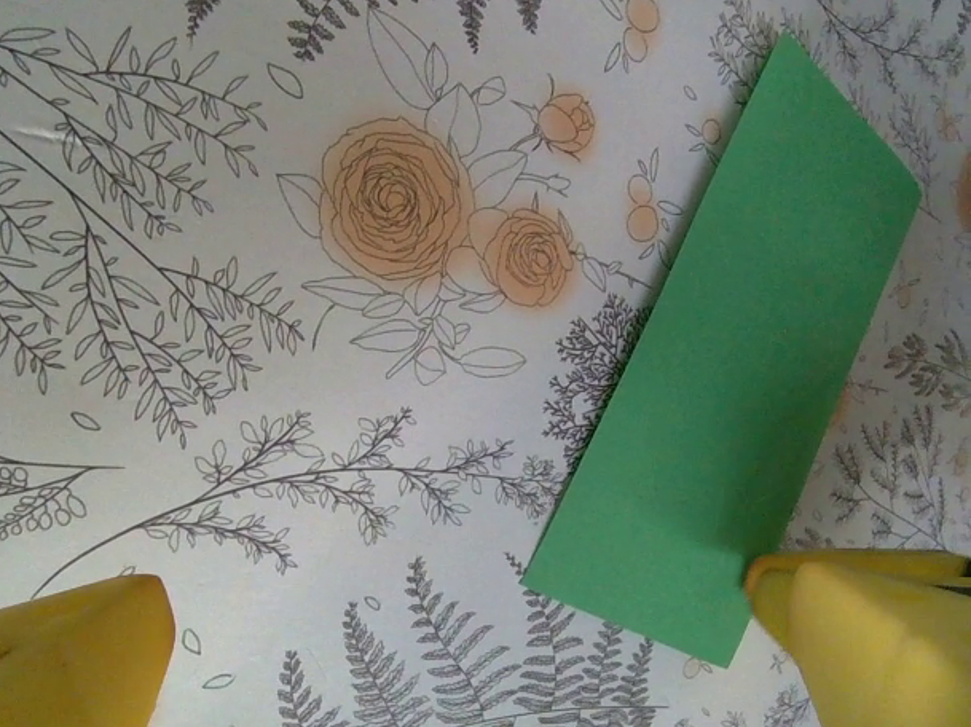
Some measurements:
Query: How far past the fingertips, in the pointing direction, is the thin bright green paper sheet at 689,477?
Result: About 0.101 m
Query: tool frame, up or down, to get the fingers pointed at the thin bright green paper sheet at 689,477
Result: Down
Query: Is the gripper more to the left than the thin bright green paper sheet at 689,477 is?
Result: Yes
